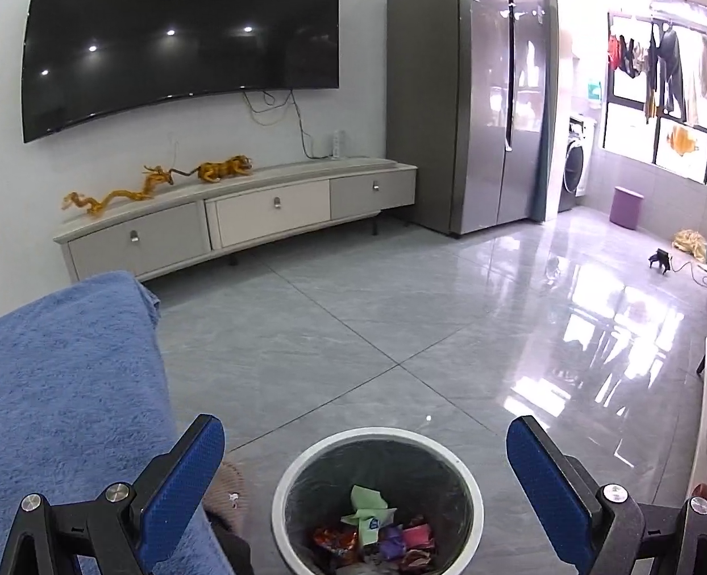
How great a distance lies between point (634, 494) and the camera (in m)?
0.506

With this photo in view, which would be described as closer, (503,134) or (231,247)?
(231,247)

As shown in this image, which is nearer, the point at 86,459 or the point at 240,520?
the point at 86,459

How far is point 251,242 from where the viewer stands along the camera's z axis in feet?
4.934

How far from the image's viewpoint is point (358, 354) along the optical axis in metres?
1.022

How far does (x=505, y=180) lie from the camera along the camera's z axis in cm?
194.8

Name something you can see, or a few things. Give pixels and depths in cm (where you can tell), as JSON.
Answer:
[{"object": "low TV cabinet", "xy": [238, 222], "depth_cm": 143.6}, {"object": "large TV", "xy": [182, 34]}, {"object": "grey fridge", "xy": [471, 91], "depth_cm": 150.1}]

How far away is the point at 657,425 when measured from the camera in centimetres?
67.1

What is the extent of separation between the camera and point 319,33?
146.4 cm

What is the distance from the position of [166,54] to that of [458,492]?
1.739 meters

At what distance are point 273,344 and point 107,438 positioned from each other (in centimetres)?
88.4

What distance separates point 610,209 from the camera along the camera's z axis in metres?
2.912

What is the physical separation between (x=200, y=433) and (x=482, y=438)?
2.578ft

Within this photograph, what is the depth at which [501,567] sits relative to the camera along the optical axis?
1.437 ft

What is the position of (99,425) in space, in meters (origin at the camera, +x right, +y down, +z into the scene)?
(-0.191, 0.096, 0.195)

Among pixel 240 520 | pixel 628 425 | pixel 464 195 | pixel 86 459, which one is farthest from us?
pixel 464 195

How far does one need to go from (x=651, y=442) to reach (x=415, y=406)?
2.302 ft

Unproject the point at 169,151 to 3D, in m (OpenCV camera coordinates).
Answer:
(-0.829, -0.632, 1.349)
